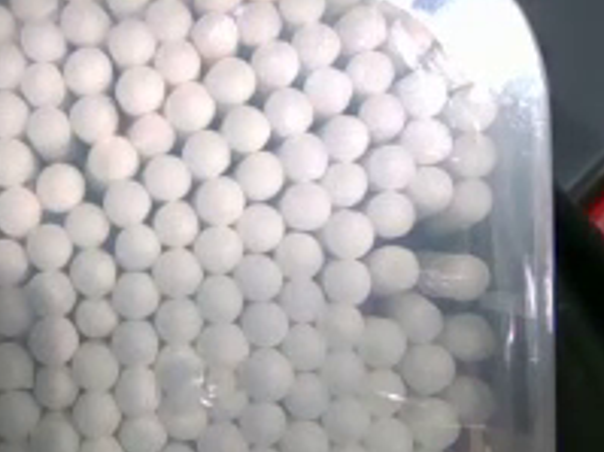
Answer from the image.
(1) How far off is the spot at (414, 101) from whoever took this picture?
Solution: Around 0.111 metres.
(2) What's the z-distance of the spot at (144, 198) from the camera?
Solution: 0.103 metres.
(3) What's the camera's distance to the spot at (180, 207)?
Solution: Somewhere near 0.104 metres.
